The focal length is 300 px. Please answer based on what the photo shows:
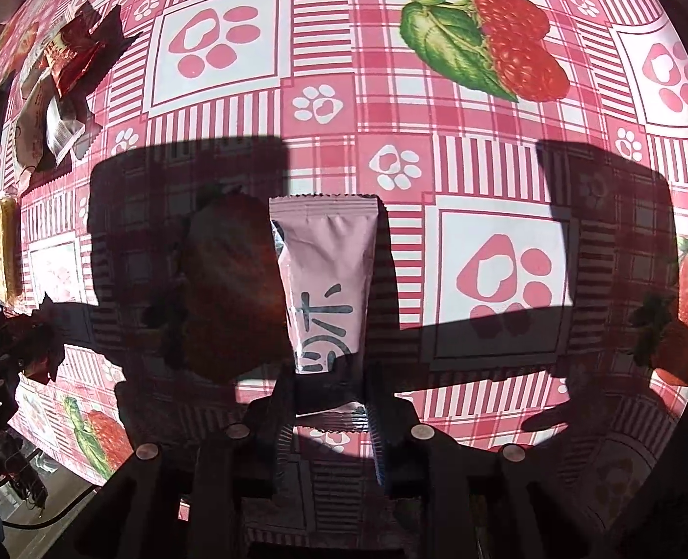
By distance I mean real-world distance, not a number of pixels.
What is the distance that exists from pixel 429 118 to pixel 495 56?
2.70 inches

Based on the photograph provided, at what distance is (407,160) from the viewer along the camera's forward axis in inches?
5.86

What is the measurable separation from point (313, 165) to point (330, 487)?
0.214 metres

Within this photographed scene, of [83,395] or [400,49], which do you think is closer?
[400,49]

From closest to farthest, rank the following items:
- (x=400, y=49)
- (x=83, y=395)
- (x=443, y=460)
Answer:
(x=443, y=460) < (x=400, y=49) < (x=83, y=395)

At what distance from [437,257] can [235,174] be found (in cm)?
11.9

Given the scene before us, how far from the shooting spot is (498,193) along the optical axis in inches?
5.86

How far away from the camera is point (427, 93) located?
0.461 feet

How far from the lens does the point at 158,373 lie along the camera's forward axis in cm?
17.8

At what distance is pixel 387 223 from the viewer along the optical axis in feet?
0.510

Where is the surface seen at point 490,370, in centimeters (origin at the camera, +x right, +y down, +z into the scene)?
(9.2, 5.6, 16.8)

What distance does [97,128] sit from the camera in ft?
0.483

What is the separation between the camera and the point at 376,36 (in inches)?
5.29

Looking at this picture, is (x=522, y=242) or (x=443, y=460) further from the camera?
(x=522, y=242)

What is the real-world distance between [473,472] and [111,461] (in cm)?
33.6

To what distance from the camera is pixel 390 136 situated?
0.147m

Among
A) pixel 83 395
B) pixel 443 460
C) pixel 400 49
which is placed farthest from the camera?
pixel 83 395

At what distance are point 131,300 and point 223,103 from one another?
14.1 centimetres

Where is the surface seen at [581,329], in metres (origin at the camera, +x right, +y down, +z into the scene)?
(0.165, 0.032, 0.160)

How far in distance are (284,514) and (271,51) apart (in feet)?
1.091

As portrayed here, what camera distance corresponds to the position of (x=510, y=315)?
0.161 meters

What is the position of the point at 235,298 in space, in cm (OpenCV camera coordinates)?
(-6.2, 1.1, 16.5)

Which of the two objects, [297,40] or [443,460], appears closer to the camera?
[443,460]
